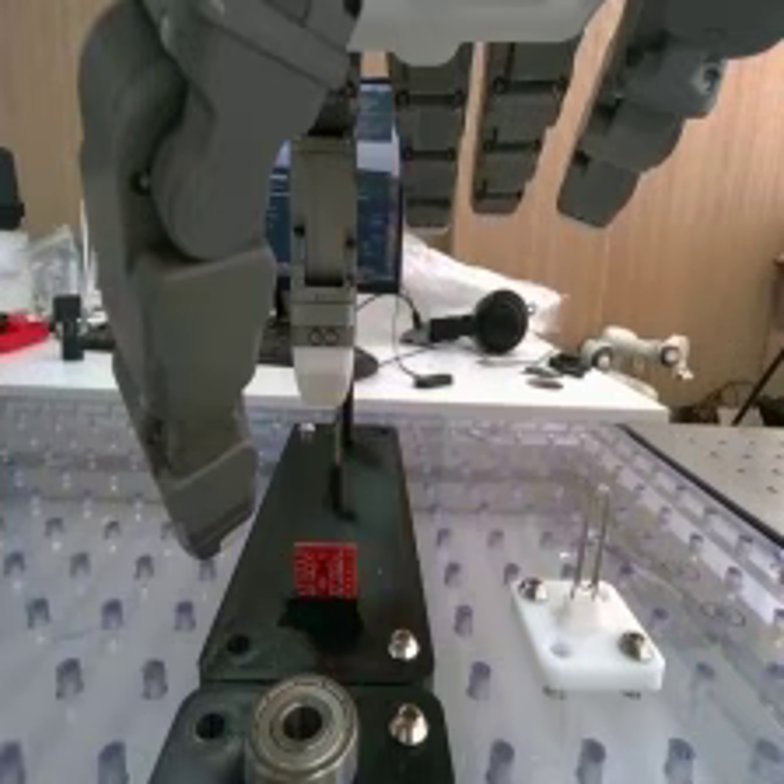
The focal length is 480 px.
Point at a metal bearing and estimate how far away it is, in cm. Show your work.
Position in the image: (306, 729)
Edge pixels: (250, 729), (358, 729)
Size in the image = 358 - 250 = 108 px
Physical size ≈ 2.2 cm
Distance from the camera = focal length × physical size / size in the image = 480 × 2.2 / 108 = 9.8 cm
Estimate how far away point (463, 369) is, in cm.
84.8
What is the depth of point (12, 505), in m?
0.224
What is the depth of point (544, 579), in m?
0.196
